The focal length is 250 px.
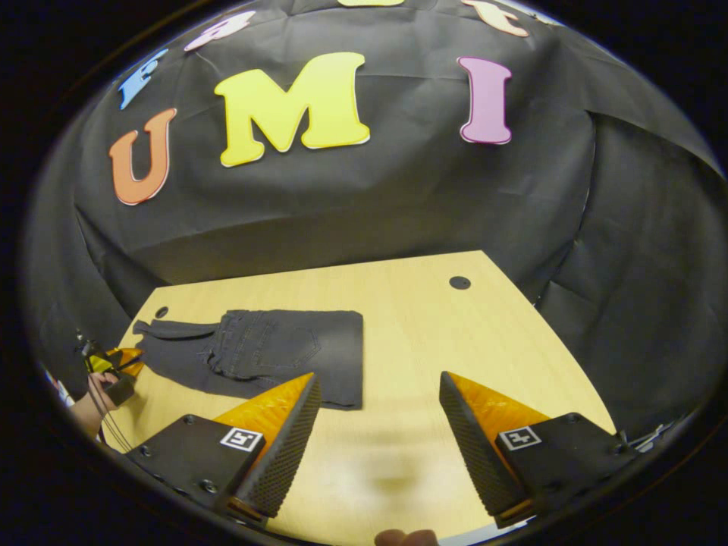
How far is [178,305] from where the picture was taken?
0.56 meters

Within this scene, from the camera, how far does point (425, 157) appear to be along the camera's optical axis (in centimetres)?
47.9

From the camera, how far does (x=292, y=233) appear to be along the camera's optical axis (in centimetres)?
58.1

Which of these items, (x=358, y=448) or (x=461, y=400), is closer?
(x=461, y=400)

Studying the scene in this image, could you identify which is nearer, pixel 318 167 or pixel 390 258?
pixel 318 167

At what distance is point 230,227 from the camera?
54.6cm

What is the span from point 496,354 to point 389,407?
218 mm

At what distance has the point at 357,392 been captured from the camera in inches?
13.26

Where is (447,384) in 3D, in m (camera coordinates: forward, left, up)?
(0.119, -0.047, -0.072)

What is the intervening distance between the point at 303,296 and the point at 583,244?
93.7cm

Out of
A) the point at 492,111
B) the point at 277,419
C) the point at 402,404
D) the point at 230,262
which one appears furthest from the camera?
the point at 230,262

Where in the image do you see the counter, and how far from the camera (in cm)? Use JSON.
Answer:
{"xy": [424, 340], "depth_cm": 42.2}

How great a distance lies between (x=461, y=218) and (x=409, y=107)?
0.36m

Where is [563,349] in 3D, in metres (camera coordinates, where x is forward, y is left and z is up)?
(0.331, -0.387, -0.167)

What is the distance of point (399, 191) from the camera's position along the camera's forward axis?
0.53m

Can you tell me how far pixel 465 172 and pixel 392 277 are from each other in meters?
0.35

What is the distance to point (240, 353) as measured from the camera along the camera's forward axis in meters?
0.38

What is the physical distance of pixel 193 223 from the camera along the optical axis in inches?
20.55
